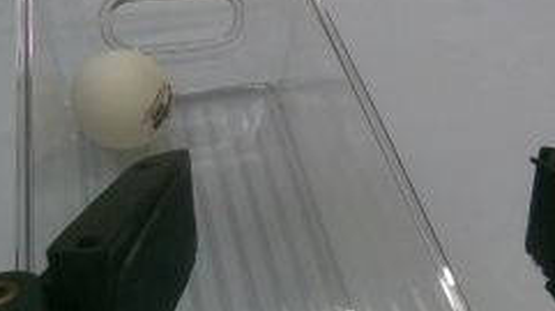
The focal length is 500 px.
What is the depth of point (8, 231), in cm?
18.7
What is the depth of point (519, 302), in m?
0.201
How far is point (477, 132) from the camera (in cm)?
25.2
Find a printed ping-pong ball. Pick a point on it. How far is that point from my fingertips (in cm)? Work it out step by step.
Where the fingertips would meet: pixel (359, 178), depth ≈ 11.2 cm
Printed ping-pong ball: pixel (120, 100), depth ≈ 18.7 cm
Ahead = object depth - fingertip depth = 18.7 - 11.2 = 7.5 cm
Right of the fingertips ≈ -8.2 cm
Down from the fingertips ≈ -2.5 cm
Total distance = √(ahead² + right² + down²) = √(7.5² + (-8.2)² + (-2.5)²) = 11.4 cm
